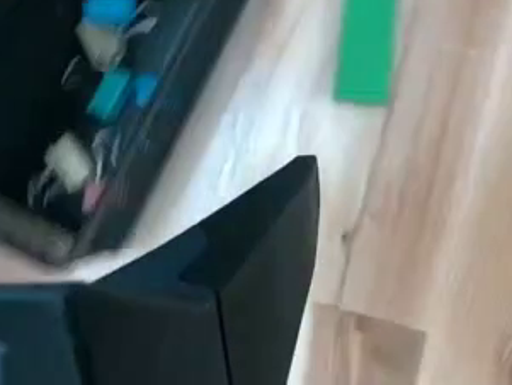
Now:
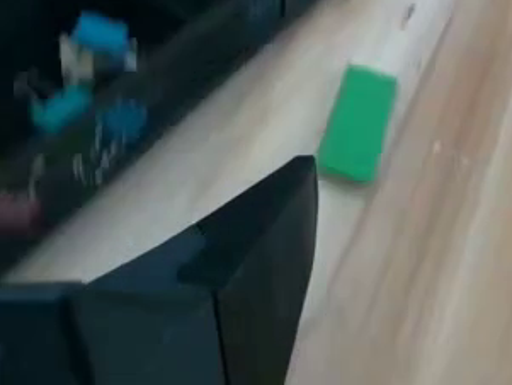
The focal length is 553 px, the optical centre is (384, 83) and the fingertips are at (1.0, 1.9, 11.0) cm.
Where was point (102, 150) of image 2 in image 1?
[158, 131]
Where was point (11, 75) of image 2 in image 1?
[59, 71]
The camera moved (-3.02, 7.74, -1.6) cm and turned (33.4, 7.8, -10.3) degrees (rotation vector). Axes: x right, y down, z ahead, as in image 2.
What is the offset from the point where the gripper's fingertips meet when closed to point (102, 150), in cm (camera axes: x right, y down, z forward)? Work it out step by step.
Same point in image 1: (158, 131)
Lens distortion: small
Corrected for the turn = (158, 131) rotated by (-33.4, -7.8, 10.3) degrees = (-51, 468)
Shift in y = 468 - 150 = 318 px
Pixels from centre = 468 - 83 = 385 px
Depth = (focal length · move down - pixels from centre · move ahead) / shift = (553 · 7.74 - 385 · (-1.6)) / 318 = (4280.22 - (-616)) / 318 = 4896.22 / 318 = 15.4 cm
Right of the camera = (x - centre x) · depth / focal length = (102 - 384) · 15.4 / 553 = -7.9 cm
Down from the camera = (y - centre y) · depth / focal length = (150 - 83) · 15.4 / 553 = 1.9 cm
Offset = (right, down, depth) - fingertips = (-7.9, 1.9, 15.4) - (1.0, 1.9, 11.0) = (-8.9, 0.0, 4.4) cm
Would closing now pinch that exact spot? no
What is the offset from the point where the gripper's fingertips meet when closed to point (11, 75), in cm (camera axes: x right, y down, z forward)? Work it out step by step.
Same point in image 1: (59, 71)
Lens distortion: small
Corrected for the turn = (59, 71) rotated by (-33.4, -7.8, 10.3) degrees = (-138, 358)
Shift in y = 358 - 75 = 283 px
Pixels from centre = 358 - 83 = 275 px
Depth = (focal length · move down - pixels from centre · move ahead) / shift = (553 · 7.74 - 275 · (-1.6)) / 283 = (4280.22 - (-440)) / 283 = 4720.22 / 283 = 16.7 cm
Right of the camera = (x - centre x) · depth / focal length = (11 - 384) · 16.7 / 553 = -11.3 cm
Down from the camera = (y - centre y) · depth / focal length = (75 - 83) · 16.7 / 553 = -0.2 cm
Offset = (right, down, depth) - fingertips = (-11.3, -0.2, 16.7) - (1.0, 1.9, 11.0) = (-12.3, -2.1, 5.7) cm
Would closing now pinch that exact spot? no
